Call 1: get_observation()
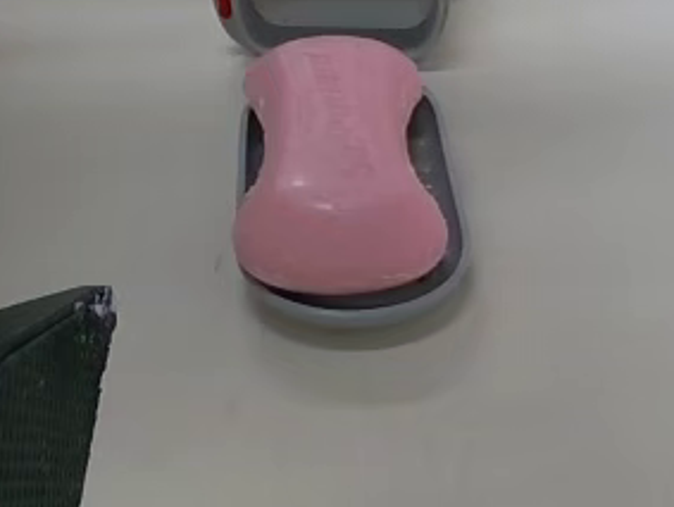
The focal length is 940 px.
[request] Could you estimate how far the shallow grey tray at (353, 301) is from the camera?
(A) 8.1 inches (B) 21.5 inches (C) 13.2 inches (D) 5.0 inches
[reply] A
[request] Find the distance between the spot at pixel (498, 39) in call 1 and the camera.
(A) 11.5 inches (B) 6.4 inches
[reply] A
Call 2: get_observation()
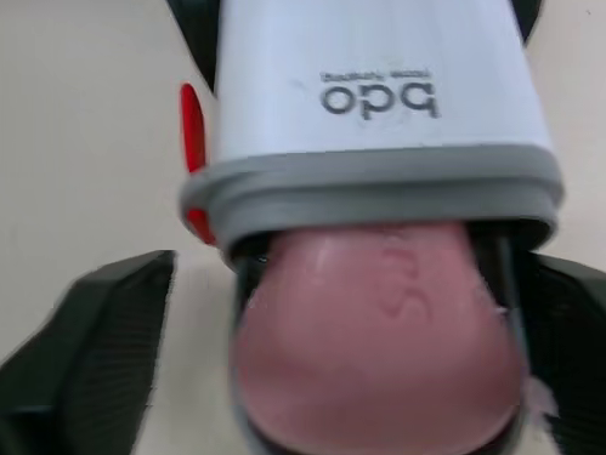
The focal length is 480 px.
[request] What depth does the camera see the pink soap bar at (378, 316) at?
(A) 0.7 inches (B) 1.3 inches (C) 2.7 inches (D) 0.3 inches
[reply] C
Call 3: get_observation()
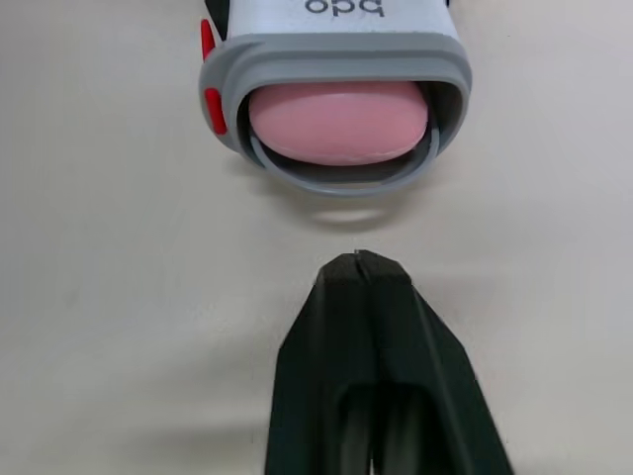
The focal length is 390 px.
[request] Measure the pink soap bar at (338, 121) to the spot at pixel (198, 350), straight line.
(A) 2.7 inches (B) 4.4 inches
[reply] A
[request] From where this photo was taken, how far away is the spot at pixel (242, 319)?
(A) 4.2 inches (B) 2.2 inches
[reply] A
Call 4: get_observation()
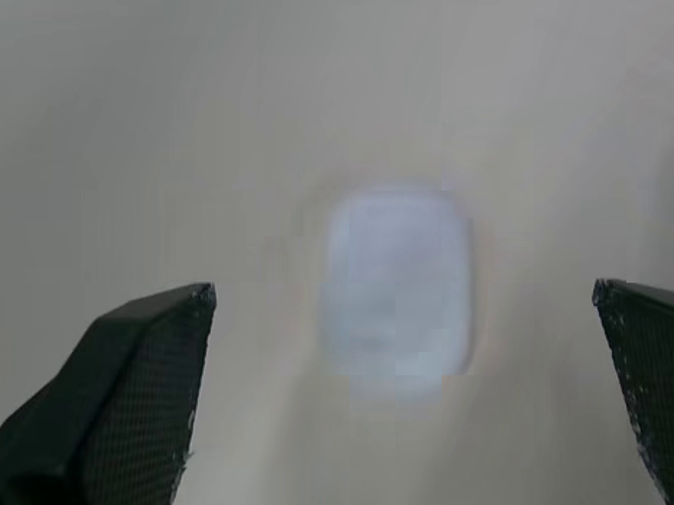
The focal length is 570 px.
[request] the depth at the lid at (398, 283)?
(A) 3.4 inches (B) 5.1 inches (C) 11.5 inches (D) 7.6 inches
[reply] B
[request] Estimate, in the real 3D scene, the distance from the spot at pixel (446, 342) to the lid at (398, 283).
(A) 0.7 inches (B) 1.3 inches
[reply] A
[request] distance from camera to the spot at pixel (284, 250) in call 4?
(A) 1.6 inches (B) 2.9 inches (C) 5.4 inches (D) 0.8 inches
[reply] C
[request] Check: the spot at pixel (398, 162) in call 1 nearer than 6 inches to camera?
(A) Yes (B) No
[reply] B
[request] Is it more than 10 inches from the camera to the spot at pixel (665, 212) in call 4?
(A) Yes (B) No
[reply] B
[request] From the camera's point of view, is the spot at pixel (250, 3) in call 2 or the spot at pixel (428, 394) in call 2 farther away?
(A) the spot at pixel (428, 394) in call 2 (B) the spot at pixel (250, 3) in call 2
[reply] B
